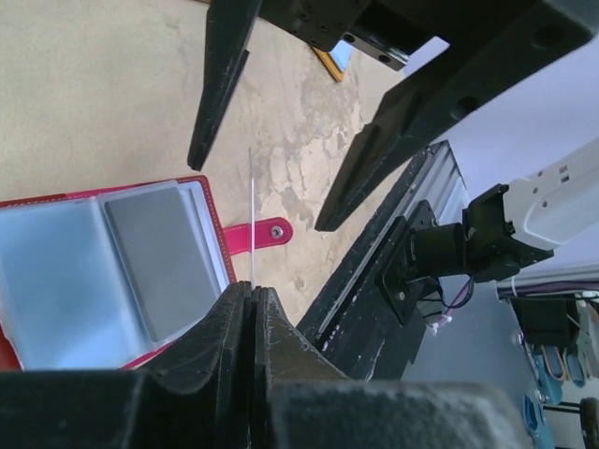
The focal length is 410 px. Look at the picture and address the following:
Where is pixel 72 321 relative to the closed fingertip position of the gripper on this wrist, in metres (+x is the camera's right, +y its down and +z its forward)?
(-0.099, 0.024, 0.050)

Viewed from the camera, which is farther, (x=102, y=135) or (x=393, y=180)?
(x=393, y=180)

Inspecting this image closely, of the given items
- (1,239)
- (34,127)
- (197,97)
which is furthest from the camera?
(197,97)

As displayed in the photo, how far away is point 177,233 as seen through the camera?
0.835ft

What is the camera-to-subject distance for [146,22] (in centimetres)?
28.1

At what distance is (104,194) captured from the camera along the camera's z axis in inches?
8.76

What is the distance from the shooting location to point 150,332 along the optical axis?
0.738ft

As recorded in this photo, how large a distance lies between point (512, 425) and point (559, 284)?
822 millimetres

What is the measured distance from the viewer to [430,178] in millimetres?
646

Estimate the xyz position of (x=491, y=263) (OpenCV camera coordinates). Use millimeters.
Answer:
(207, 42, 450)

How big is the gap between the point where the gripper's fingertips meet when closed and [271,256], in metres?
0.19

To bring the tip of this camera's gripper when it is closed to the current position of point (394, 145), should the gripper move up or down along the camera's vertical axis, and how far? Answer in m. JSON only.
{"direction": "up", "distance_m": 0.056}

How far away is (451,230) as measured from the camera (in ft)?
1.59

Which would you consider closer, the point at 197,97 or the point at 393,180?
the point at 197,97

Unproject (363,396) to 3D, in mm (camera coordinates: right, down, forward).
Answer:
(5, 14, 32)

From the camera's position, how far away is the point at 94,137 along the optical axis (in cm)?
23.5

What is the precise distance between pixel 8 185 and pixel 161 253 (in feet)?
0.29

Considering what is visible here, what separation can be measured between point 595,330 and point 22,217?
1453 millimetres

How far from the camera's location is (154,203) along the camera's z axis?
245 millimetres

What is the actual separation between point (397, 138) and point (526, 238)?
0.31 metres

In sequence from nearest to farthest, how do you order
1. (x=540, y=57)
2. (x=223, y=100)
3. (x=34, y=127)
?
1. (x=540, y=57)
2. (x=223, y=100)
3. (x=34, y=127)

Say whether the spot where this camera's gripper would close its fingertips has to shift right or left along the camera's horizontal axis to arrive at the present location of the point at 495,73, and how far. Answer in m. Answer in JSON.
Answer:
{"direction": "right", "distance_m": 0.081}

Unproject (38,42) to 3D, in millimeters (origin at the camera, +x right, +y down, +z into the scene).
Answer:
(-149, -104, 219)

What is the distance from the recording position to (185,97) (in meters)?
0.30

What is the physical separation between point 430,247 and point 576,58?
36.6 cm

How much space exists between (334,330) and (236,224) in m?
0.15

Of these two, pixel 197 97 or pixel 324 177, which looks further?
pixel 324 177
